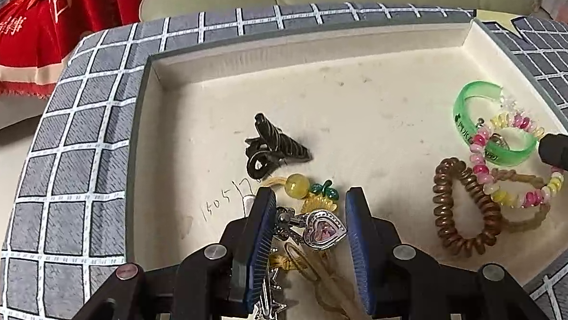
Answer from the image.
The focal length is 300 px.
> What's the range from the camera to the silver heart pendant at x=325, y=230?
Roughly 13.4 centimeters from the viewpoint.
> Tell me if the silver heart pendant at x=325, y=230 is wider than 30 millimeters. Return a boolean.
False
